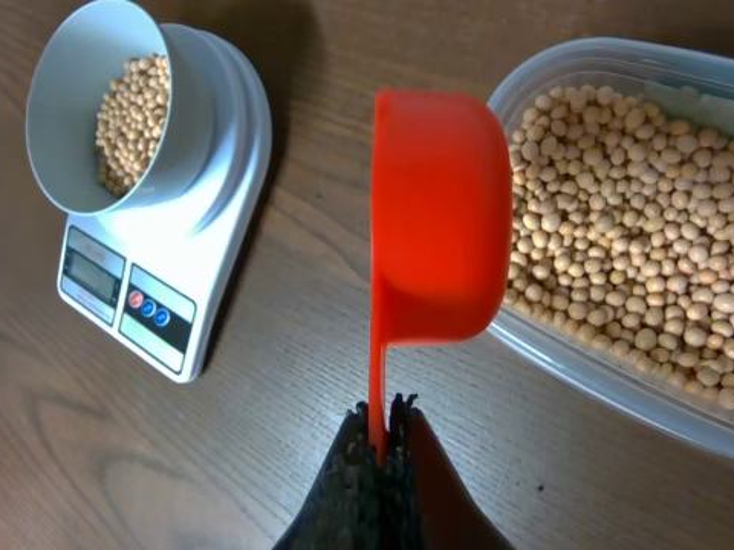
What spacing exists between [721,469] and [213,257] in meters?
0.288

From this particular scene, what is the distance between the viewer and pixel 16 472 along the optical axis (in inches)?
17.06

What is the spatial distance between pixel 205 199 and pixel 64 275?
6.56 inches

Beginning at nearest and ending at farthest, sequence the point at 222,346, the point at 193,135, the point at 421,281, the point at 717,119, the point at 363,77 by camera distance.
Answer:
the point at 421,281
the point at 717,119
the point at 193,135
the point at 363,77
the point at 222,346

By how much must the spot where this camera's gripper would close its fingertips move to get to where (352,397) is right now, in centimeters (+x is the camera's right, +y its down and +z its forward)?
(-0.9, 3.9, 20.0)

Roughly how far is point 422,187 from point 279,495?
0.285 metres

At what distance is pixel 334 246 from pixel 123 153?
0.466 feet

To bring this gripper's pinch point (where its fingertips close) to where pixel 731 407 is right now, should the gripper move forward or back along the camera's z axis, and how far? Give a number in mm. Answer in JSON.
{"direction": "forward", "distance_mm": 78}

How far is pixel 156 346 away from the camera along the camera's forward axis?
0.340m

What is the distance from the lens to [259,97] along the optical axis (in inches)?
11.92

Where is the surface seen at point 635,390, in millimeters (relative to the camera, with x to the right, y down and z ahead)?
(93, 40, 170)

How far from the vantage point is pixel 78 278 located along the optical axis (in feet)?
1.233

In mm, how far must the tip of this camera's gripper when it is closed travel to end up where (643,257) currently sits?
156

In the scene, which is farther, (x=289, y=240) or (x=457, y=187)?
(x=289, y=240)

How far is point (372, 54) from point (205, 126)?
106 millimetres

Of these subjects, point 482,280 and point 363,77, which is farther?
point 363,77

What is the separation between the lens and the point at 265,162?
0.308m

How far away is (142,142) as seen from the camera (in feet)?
0.973

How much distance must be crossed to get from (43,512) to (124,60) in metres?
0.372

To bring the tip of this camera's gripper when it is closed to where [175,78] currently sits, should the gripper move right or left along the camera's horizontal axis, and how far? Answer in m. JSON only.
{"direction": "left", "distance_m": 0.097}

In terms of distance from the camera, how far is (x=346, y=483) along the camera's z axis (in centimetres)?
6.7

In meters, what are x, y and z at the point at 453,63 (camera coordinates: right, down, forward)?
(0.048, -0.117, 0.272)

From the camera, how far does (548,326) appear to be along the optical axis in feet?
0.641

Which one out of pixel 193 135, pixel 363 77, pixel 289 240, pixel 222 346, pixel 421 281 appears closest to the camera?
pixel 421 281

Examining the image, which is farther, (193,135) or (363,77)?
(363,77)

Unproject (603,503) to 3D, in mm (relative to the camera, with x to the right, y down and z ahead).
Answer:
(114, 110, 238)

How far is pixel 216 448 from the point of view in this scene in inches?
13.32
